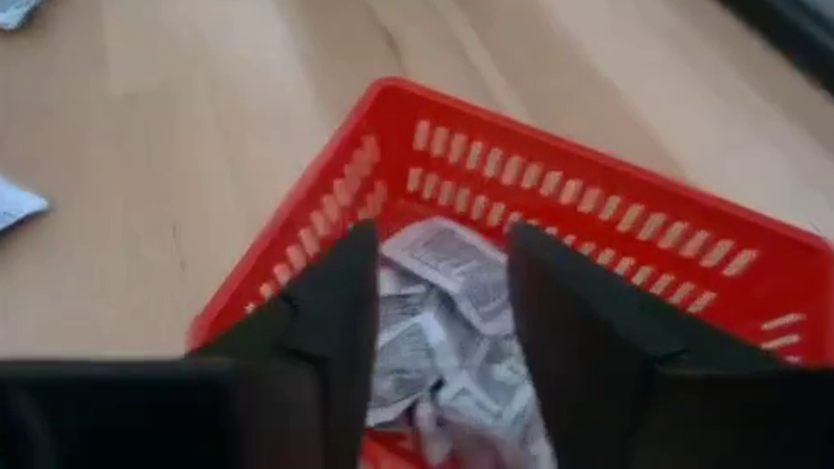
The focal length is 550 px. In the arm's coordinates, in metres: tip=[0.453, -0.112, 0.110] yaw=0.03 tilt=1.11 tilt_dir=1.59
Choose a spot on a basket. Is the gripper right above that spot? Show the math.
Basket: at (449, 303)
Where the gripper would land: (408, 414)
Gap right in the image ≈ 0.016 m
Gap up in the image ≈ 0.042 m
Image right, in the arm's axes = (cos(yaw), sin(yaw)) = (cos(0.03), sin(0.03)) = (1.000, 0.030)
Image up, in the arm's axes = (-sin(yaw), cos(yaw)) = (-0.030, 1.000)
Move = gap right × image right + gap up × image up = 0.016 × (1.000, 0.030) + 0.042 × (-0.030, 1.000) = (0.015, 0.042) m
Goal = tip + move = (0.453, -0.112) + (0.015, 0.042) = (0.468, -0.070) m
Length of the move = √(0.015² + 0.042²) = 0.045 m
Lined up (within 0.02 m)? 0.045 ≥ 0.02, so no
